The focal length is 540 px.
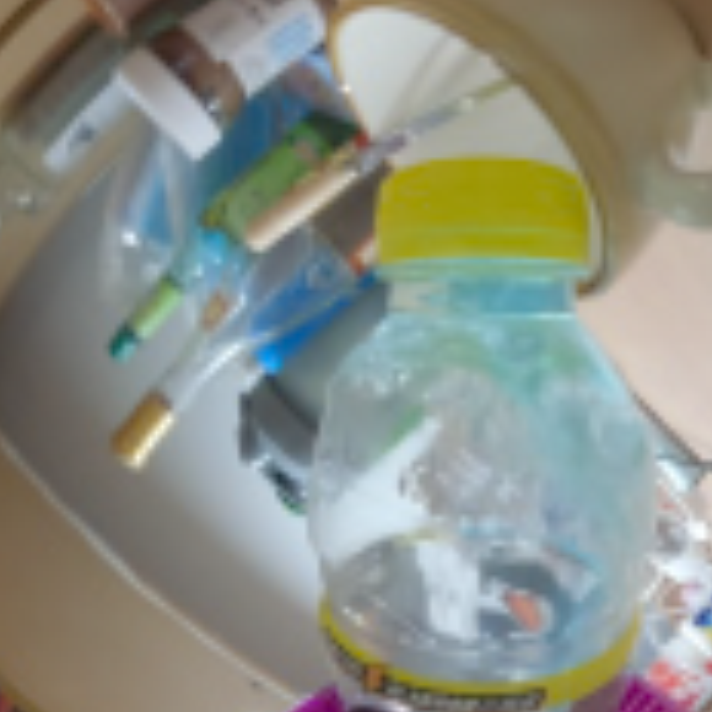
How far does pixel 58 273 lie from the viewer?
62.8 cm

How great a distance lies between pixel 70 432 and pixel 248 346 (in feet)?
1.358

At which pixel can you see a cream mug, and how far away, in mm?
(580, 76), 83 mm

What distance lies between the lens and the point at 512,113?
0.508 ft

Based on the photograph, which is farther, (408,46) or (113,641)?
(113,641)

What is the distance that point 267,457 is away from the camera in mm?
355

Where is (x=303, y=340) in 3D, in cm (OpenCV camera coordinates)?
(-3.6, -1.1, 36.8)

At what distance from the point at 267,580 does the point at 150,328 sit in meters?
0.398

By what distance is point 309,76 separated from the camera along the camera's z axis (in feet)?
1.164

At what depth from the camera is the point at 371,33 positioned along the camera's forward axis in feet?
0.443

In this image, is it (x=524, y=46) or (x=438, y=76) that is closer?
(x=524, y=46)

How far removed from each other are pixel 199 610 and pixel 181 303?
1.463 ft

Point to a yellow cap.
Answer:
[481,211]

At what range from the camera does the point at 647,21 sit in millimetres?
90

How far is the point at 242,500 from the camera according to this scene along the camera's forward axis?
2.122 ft

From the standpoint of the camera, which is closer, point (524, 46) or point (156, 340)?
point (524, 46)

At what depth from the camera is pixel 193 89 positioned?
0.804 feet

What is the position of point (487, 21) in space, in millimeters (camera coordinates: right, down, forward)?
(19, -61, 80)

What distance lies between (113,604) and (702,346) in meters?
0.552

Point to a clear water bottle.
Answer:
[469, 506]
